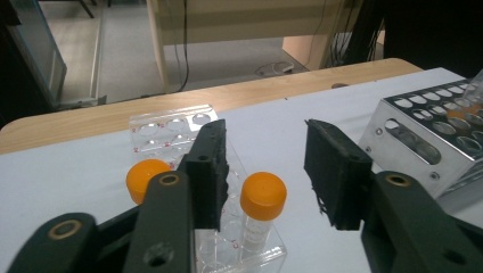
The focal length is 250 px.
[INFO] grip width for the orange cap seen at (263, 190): 2.0 centimeters
